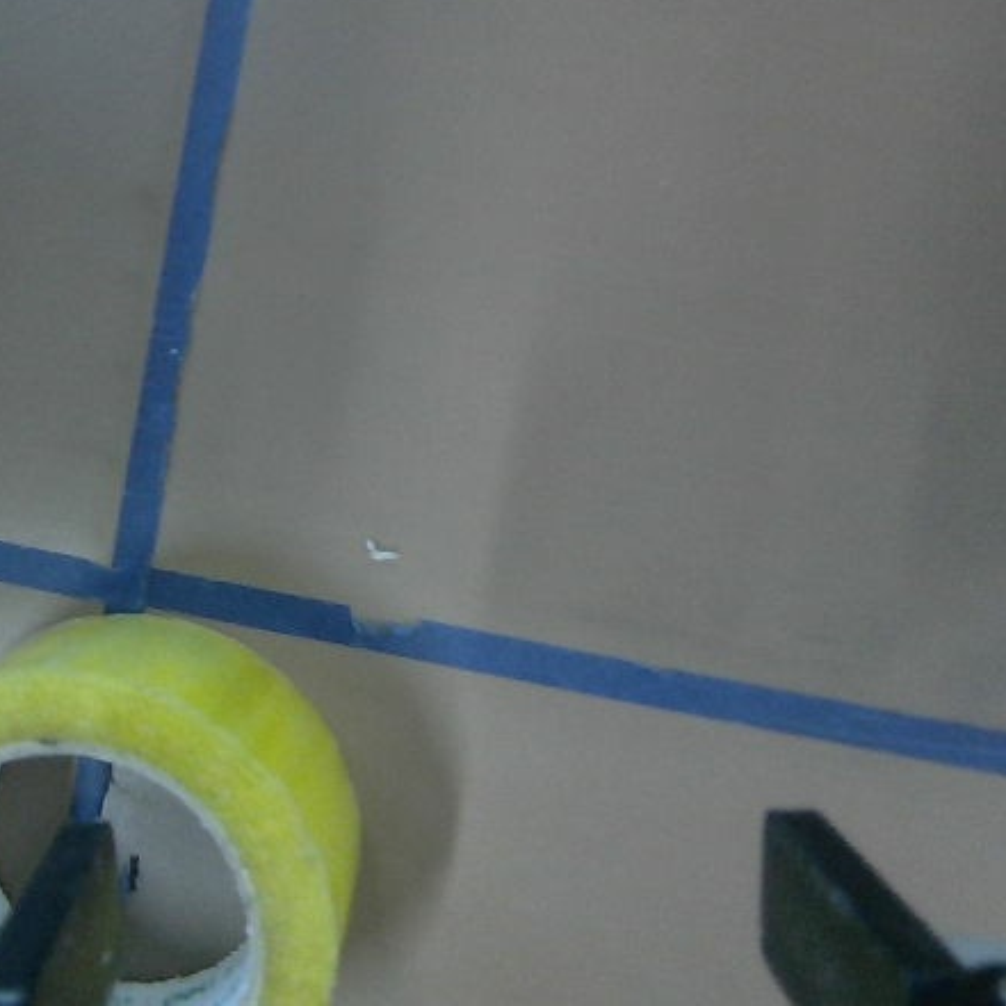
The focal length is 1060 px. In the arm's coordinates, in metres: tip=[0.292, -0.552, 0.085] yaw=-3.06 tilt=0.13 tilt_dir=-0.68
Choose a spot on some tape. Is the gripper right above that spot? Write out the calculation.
Tape: pixel (199, 726)
Where the gripper would land: (444, 704)
Gap right in the picture ~ -0.047 m
Gap up in the picture ~ 0.007 m, after correcting for the viewing angle (in raw pixels, the point is below the landing spot)
Picture right, in the arm's axes = (cos(yaw), sin(yaw)) = (cos(-3.06), sin(-3.06)) = (-0.997, -0.082)
Picture up, in the arm's axes = (-sin(yaw), cos(yaw)) = (0.082, -0.997)
Move = gap right * picture right + gap up * picture up = -0.047 * (-0.997, -0.082) + 0.007 * (0.082, -0.997) = (0.047, -0.003) m
Target = tip + move = (0.292, -0.552) + (0.047, -0.003) = (0.339, -0.555) m
Distance to move = sqrt(0.047**2 + (-0.003)**2) = 0.047 m
Lined up (within 0.02 m)? 0.047 >= 0.02, so no
